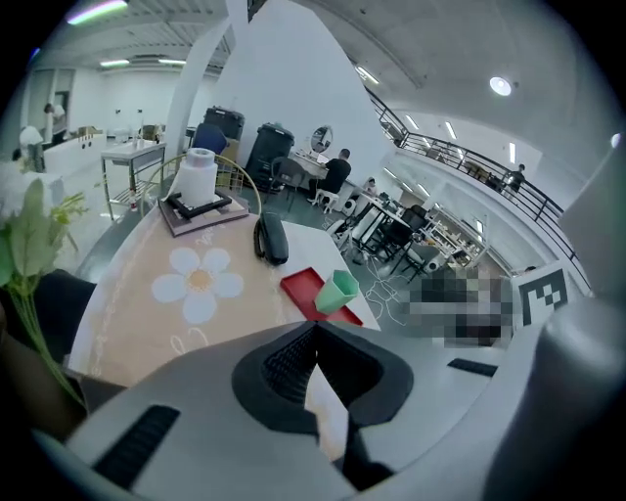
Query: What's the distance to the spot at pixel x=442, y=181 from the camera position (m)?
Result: From where the picture was taken, the spot at pixel x=442, y=181 is about 3.243 m away.
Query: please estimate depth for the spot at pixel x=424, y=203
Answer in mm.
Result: Relative to the camera, the spot at pixel x=424, y=203 sits at a depth of 3771 mm.
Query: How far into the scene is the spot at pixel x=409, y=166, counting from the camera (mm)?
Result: The distance from the camera to the spot at pixel x=409, y=166 is 3928 mm.
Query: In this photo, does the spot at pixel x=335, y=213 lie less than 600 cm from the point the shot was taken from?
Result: Yes.
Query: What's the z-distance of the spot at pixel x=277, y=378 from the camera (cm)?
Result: The spot at pixel x=277, y=378 lies at roughly 6.2 cm from the camera.
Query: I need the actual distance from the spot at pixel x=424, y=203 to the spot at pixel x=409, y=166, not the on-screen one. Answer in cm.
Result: Going straight from the spot at pixel x=424, y=203 to the spot at pixel x=409, y=166 covers 130.7 cm.
